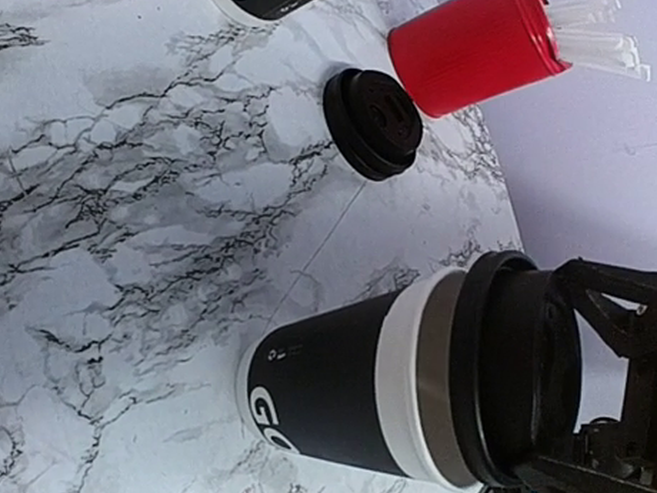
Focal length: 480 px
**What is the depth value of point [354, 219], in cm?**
33.1 cm.

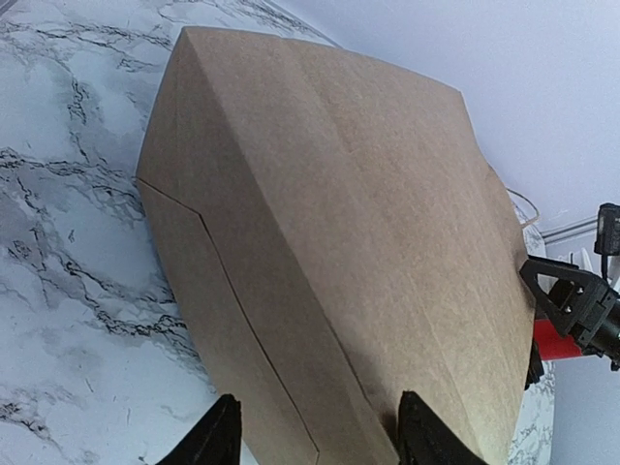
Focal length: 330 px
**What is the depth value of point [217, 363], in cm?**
16.9 cm.

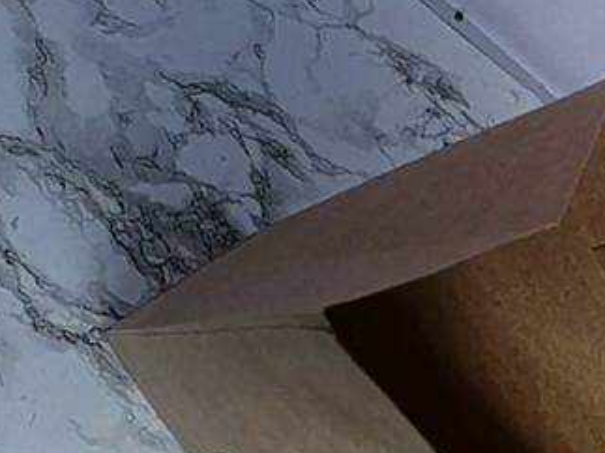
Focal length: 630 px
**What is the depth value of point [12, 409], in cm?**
34.3 cm.

